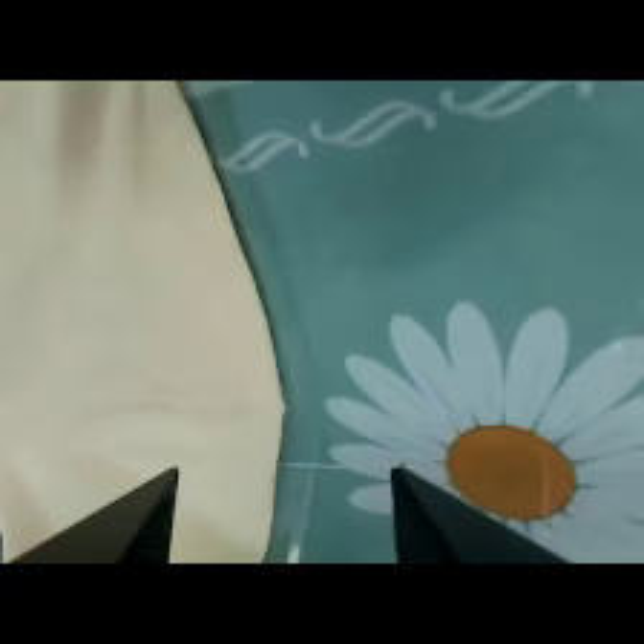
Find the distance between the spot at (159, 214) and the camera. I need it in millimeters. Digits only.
223
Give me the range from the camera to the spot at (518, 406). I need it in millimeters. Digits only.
207
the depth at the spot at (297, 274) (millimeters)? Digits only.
215
